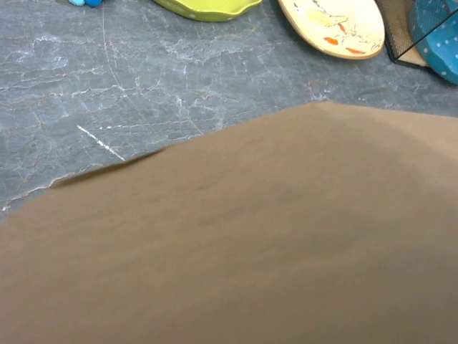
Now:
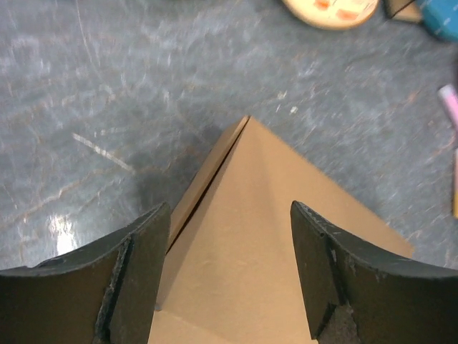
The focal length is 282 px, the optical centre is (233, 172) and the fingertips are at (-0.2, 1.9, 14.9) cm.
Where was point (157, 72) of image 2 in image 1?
[171, 80]
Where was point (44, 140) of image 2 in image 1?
[45, 127]
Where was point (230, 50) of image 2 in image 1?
[245, 69]
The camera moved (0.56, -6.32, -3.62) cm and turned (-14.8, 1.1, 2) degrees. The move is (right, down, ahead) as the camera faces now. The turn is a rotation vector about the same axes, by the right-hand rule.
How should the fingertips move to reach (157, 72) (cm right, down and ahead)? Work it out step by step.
Match in image 1: (171, 80)
Lens distortion: small
With the camera's turn undone = (171, 80) rotated by (14.8, -1.1, -2) degrees = (152, -8)
Disparity in y = -8 - 72 = -80 px
Pixels from centre = -8 - 172 = -180 px
Depth = (focal length × move down - pixels from centre × move ahead) / disparity = (282 × (-6.32) - (-180) × (-3.62)) / (-80) = (-1782.24 - 651.6) / (-80) = -2433.84 / (-80) = 30.4 cm
Right of the camera ≈ -8.3 cm
Down from the camera ≈ -10.9 cm
Offset = (right, down, depth) - fingertips = (-8.3, -10.9, 30.4) - (-0.2, 1.9, 14.9) = (-8.1, -12.8, 15.5) cm
Is that point where the fingertips would close? no
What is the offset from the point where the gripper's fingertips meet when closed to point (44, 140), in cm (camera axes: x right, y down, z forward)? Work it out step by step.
Match in image 1: (45, 127)
Lens distortion: small
With the camera's turn undone = (45, 127) rotated by (14.8, -1.1, -2) degrees = (19, 54)
Disparity in y = 54 - 140 = -86 px
Pixels from centre = 54 - 172 = -118 px
Depth = (focal length × move down - pixels from centre × move ahead) / disparity = (282 × (-6.32) - (-118) × (-3.62)) / (-86) = (-1782.24 - 427.16) / (-86) = -2209.4 / (-86) = 25.7 cm
Right of the camera ≈ -17.5 cm
Down from the camera ≈ -3.0 cm
Offset = (right, down, depth) - fingertips = (-17.5, -3.0, 25.7) - (-0.2, 1.9, 14.9) = (-17.3, -4.9, 10.8) cm
Is that point where the fingertips would close? no
